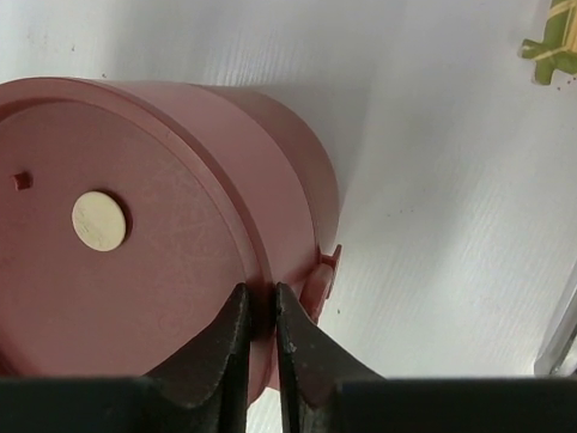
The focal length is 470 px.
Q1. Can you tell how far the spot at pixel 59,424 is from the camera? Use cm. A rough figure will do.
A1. 3 cm

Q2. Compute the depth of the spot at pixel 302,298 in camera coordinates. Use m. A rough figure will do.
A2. 0.18 m

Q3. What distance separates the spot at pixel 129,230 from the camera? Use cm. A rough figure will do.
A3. 15 cm

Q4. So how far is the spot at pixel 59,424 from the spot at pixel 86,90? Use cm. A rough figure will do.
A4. 13 cm

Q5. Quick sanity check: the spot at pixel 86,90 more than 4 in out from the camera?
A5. Yes

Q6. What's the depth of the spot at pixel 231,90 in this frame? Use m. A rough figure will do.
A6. 0.27 m

